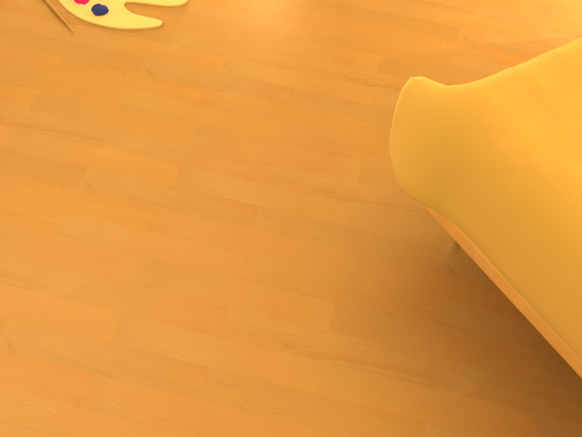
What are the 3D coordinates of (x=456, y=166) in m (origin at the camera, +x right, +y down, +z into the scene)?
(0.27, -0.08, 1.05)

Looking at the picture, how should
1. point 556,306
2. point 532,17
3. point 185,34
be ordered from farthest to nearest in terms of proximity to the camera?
point 532,17 → point 185,34 → point 556,306

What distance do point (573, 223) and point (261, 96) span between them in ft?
2.94

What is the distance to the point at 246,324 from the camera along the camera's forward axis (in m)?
1.25

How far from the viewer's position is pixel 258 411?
115 centimetres

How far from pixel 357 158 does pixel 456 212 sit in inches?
18.9

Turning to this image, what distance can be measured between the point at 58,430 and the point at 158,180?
0.57 metres

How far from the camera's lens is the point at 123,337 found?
3.97ft

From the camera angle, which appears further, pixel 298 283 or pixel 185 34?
pixel 185 34

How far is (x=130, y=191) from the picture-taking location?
1414mm

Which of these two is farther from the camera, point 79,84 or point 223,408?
point 79,84

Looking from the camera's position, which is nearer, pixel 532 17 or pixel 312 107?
pixel 312 107

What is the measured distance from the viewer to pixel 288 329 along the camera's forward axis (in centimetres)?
126

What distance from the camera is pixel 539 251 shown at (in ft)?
3.18

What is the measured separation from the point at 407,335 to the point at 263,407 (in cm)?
32

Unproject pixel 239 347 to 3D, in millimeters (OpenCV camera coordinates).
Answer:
(-97, 245, 1224)

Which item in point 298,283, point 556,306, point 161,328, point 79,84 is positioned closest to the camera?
point 556,306

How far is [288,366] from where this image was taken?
3.97ft

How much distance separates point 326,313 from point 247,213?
285 millimetres

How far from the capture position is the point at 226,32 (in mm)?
1761

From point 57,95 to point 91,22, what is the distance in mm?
283

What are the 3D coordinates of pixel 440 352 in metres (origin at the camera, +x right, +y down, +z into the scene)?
(0.29, 0.26, 1.26)

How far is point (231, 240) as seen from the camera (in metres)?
1.37
